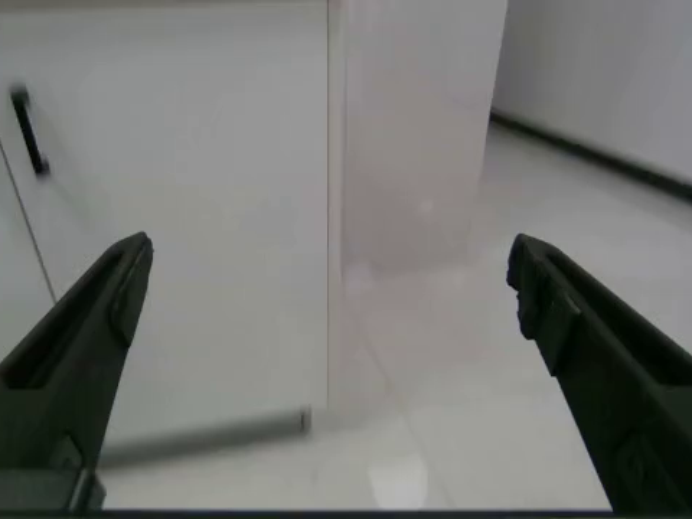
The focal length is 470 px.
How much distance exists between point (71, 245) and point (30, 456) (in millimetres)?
592

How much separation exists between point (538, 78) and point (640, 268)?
3.324ft

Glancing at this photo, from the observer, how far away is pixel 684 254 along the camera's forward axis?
1527mm

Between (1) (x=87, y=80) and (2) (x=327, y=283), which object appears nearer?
(1) (x=87, y=80)

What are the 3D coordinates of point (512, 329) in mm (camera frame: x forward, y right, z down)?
(1192, 401, 171)

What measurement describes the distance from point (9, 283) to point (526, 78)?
215.8cm

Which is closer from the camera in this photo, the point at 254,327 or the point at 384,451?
the point at 254,327

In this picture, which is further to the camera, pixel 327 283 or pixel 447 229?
pixel 447 229

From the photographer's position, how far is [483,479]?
0.85 metres

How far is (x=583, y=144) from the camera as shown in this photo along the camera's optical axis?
1.96 m

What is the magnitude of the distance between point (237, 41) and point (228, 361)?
1.486 ft

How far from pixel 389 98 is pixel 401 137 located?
0.11 m

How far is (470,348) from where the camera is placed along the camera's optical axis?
3.748 ft

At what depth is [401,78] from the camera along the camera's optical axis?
1206mm

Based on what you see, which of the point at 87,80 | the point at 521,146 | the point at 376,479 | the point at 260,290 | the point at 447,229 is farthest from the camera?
the point at 521,146

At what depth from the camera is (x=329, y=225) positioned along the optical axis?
25.80 inches

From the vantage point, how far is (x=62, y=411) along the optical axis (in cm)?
6.9

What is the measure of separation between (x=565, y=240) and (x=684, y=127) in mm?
517

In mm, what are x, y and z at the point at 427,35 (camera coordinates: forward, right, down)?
(1173, 195, -551)

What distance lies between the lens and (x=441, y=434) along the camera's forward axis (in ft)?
3.05

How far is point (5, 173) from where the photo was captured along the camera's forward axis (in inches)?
19.86

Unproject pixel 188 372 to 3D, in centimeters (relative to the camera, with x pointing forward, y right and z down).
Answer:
(70.2, -24.5, 17.5)

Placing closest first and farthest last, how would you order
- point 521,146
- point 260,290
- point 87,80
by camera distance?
point 87,80 < point 260,290 < point 521,146
